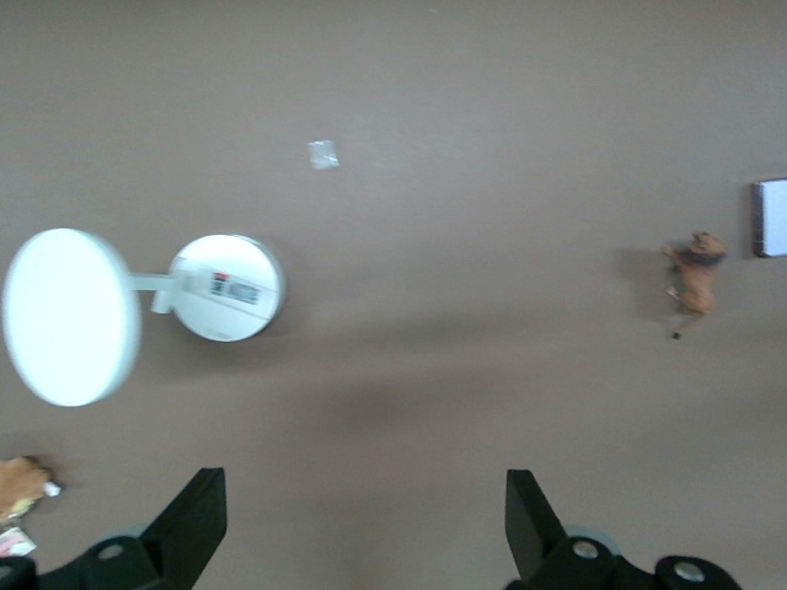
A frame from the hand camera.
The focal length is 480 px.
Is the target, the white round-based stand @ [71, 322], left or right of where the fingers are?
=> left
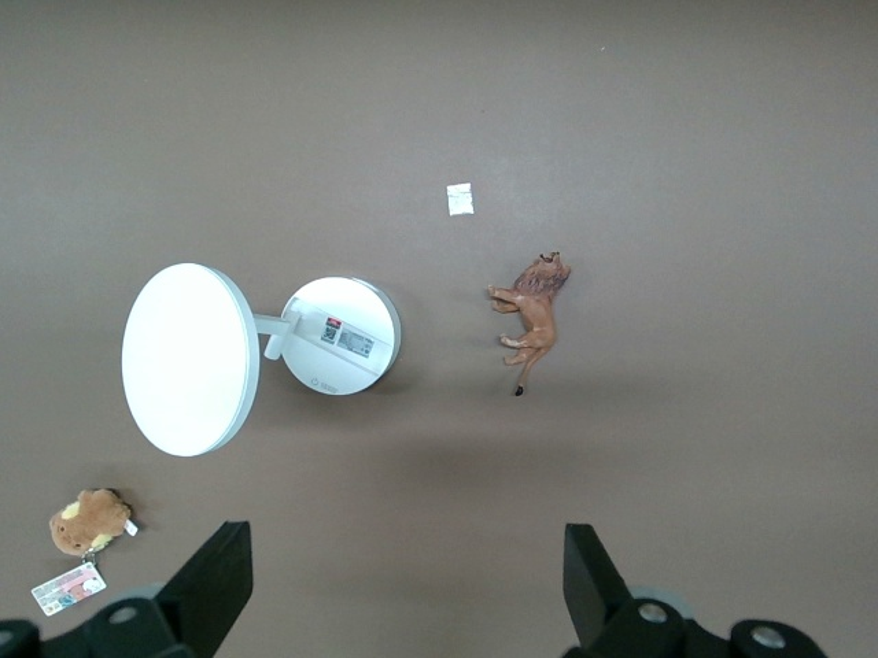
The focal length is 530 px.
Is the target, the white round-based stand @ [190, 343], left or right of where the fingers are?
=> left
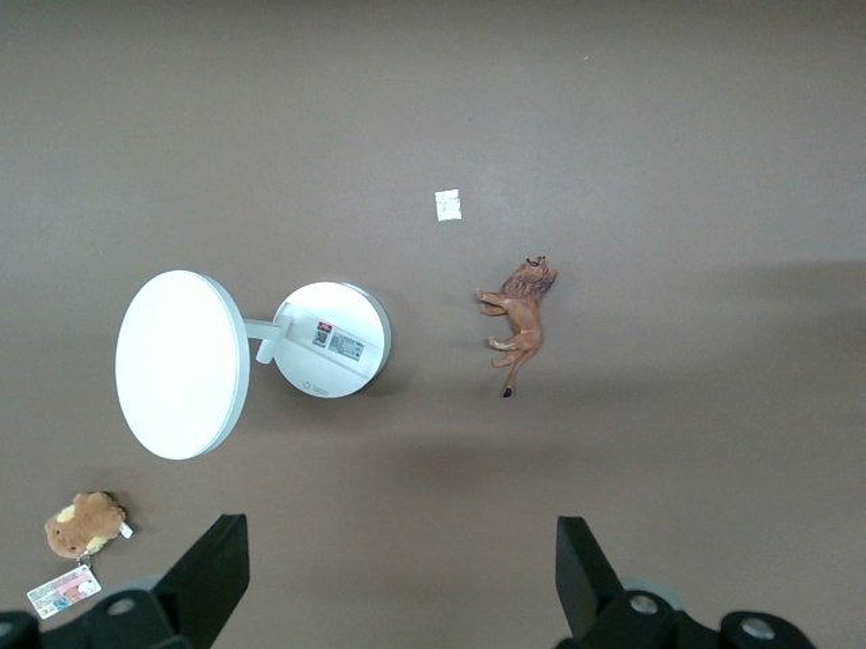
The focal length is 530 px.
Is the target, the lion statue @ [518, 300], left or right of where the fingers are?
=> right
